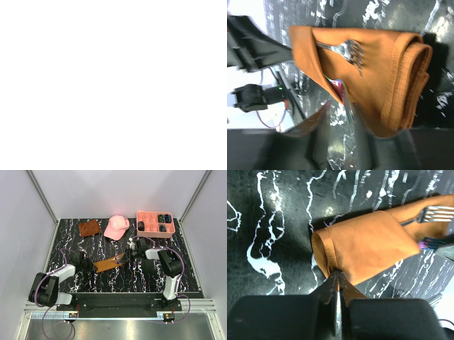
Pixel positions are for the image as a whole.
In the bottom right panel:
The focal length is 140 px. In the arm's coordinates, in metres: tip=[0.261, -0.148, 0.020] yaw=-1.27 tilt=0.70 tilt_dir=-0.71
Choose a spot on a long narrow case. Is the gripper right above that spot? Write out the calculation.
Long narrow case: pixel (367, 246)
Going straight down, the gripper lands at: (331, 267)
Error right in the picture ~ 0.031 m
Error up in the picture ~ 0.028 m
Picture right, in the arm's axes = (cos(yaw), sin(yaw)) = (cos(-1.27), sin(-1.27)) = (0.296, -0.955)
Picture up, in the arm's axes = (-sin(yaw), cos(yaw)) = (0.955, 0.296)
Move = error right * picture right + error up * picture up = 0.031 * (0.296, -0.955) + 0.028 * (0.955, 0.296) = (0.036, -0.021) m
Goal = tip + move = (0.261, -0.148) + (0.036, -0.021) = (0.297, -0.169) m
Distance to move = sqrt(0.036**2 + (-0.021)**2) = 0.042 m
Lined up (within 0.02 m)? 0.042 >= 0.02, so no
